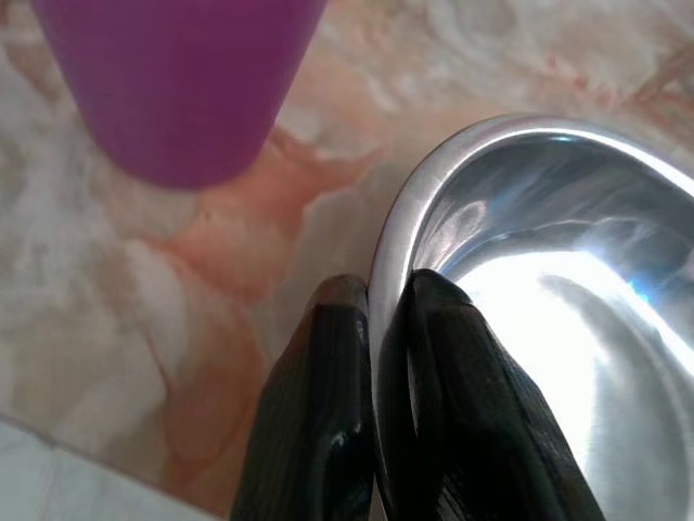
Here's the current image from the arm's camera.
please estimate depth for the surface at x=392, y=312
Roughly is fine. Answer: about 9 cm
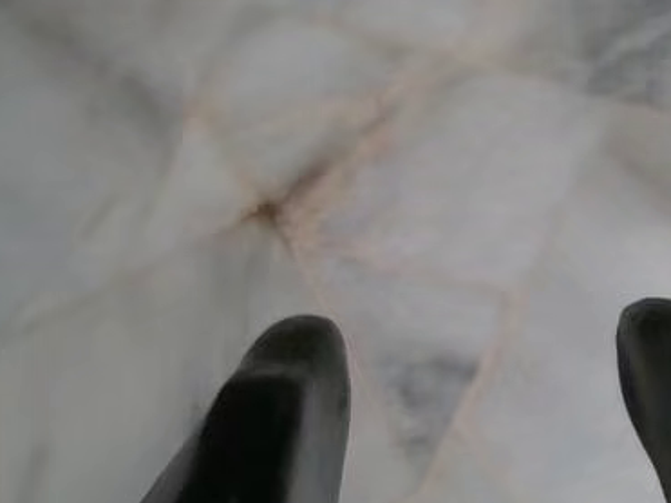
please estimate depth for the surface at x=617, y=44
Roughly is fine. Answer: about 77 cm
